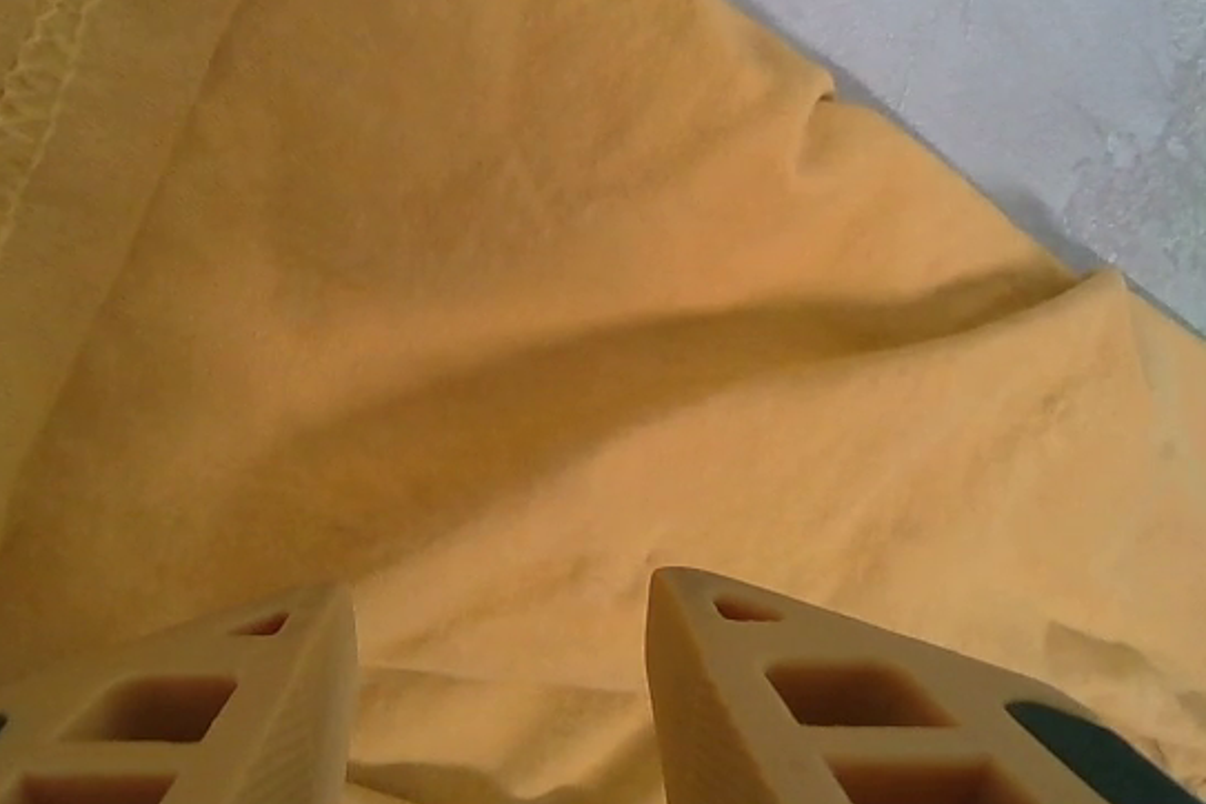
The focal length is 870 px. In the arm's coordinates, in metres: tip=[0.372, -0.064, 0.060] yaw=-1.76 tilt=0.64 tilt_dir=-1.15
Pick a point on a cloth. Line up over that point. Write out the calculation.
Cloth: pixel (300, 198)
Going straight down, the gripper lands at: (370, 517)
Error right in the image ≈ -0.009 m
Error up in the image ≈ 0.044 m
Image right, in the arm's axes = (cos(yaw), sin(yaw)) = (cos(-1.76), sin(-1.76)) = (-0.188, -0.982)
Image up, in the arm's axes = (-sin(yaw), cos(yaw)) = (0.982, -0.188)
Move = error right × image right + error up × image up = -0.009 × (-0.188, -0.982) + 0.044 × (0.982, -0.188) = (0.045, 0.001) m
Goal = tip + move = (0.372, -0.064) + (0.045, 0.001) = (0.417, -0.063) m
Distance to move = √(0.045² + 0.001²) = 0.045 m
Lined up already (within 0.02 m)? 0.045 ≥ 0.02, so no
